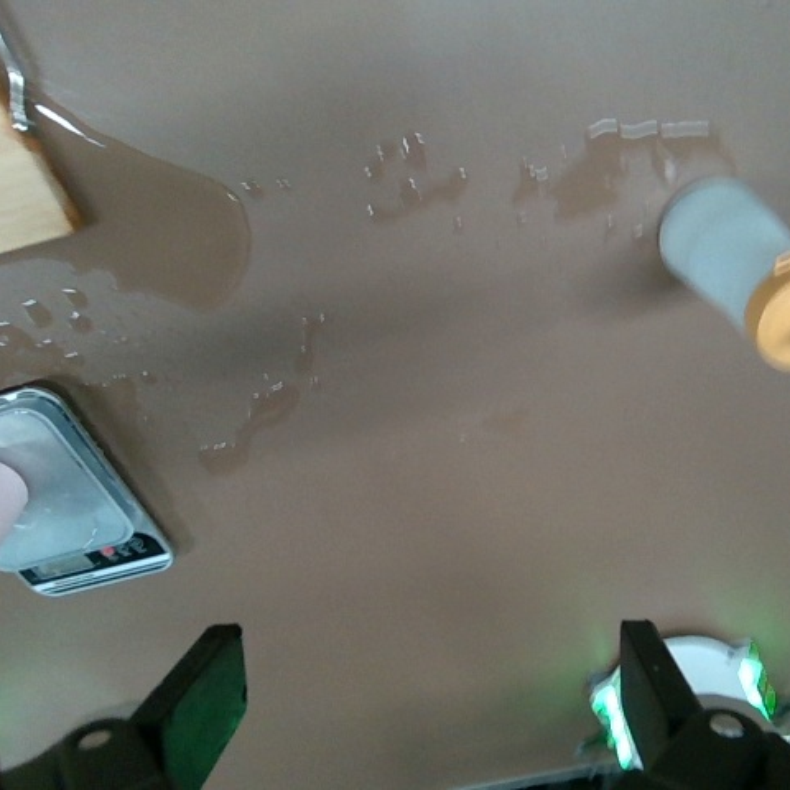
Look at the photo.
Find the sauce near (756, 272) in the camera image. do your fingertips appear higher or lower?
Lower.

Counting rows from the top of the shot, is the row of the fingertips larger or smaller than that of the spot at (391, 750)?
Smaller.

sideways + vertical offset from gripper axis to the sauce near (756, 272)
Right: 160mm and up: 105mm.

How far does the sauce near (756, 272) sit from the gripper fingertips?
263mm.

